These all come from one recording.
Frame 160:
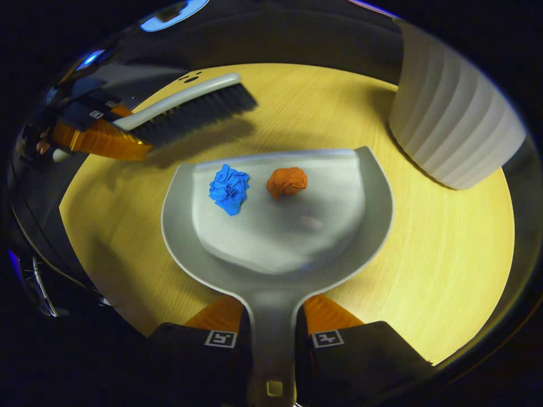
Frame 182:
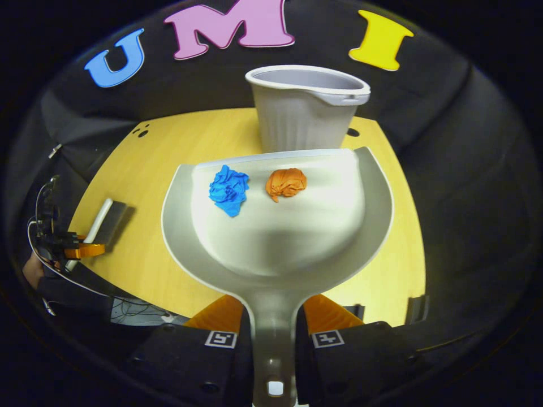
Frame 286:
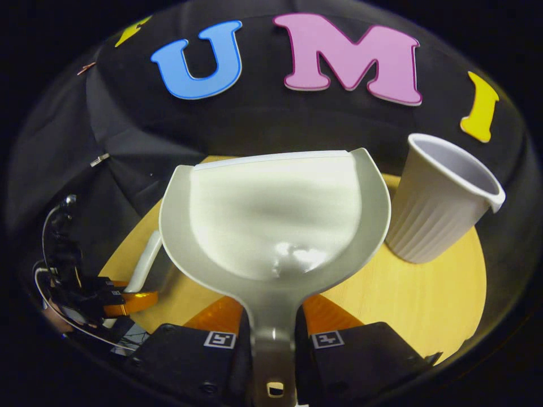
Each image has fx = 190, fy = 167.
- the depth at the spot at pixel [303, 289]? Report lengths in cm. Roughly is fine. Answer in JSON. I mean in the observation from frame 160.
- {"estimate_cm": 11}
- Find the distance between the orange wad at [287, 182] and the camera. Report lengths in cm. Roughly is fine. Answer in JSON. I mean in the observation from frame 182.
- {"estimate_cm": 15}
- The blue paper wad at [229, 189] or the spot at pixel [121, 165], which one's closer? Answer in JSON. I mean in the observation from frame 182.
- {"estimate": "blue paper wad at [229, 189]"}
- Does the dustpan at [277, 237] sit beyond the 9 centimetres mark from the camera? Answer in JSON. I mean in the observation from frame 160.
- {"estimate": true}
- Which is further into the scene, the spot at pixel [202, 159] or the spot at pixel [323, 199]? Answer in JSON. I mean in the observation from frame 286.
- {"estimate": "spot at pixel [202, 159]"}
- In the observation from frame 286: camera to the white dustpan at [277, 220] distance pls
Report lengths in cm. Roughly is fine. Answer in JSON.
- {"estimate_cm": 16}
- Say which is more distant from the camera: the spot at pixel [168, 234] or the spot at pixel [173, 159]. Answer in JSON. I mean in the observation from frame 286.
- {"estimate": "spot at pixel [173, 159]"}
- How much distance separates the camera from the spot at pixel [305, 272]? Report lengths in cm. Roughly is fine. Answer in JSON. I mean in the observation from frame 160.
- {"estimate_cm": 14}
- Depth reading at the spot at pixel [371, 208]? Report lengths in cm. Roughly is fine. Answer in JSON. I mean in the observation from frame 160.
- {"estimate_cm": 14}
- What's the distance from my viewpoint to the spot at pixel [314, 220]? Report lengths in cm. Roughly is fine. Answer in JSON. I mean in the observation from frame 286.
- {"estimate_cm": 15}
